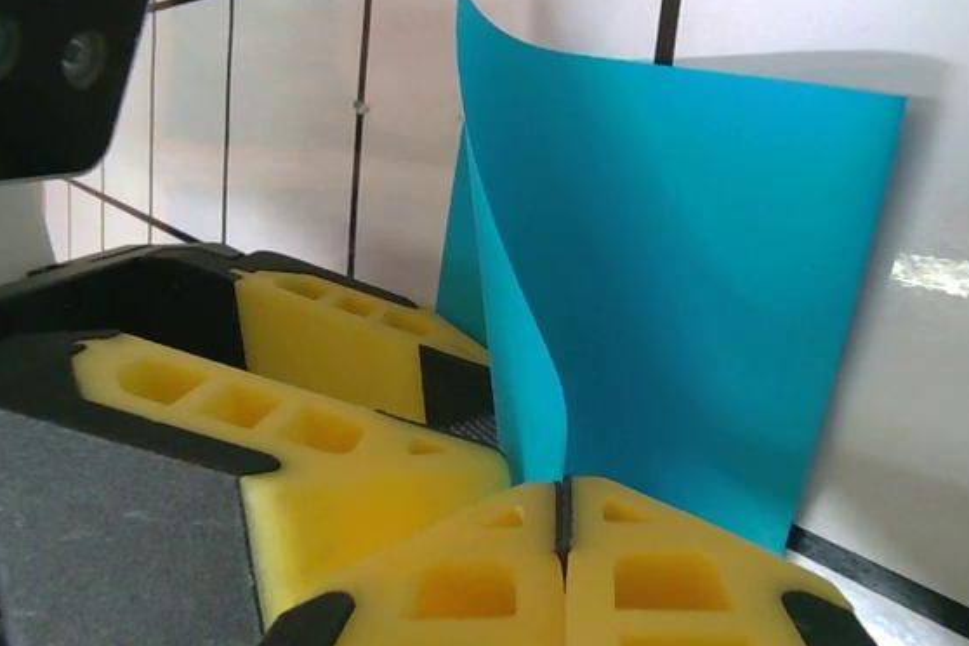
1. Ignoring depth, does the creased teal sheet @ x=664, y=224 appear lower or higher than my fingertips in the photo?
higher
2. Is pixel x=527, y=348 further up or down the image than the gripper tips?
up
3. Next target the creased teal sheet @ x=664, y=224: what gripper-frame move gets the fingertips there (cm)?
1.6 to the right, 2.9 up, 3.5 forward
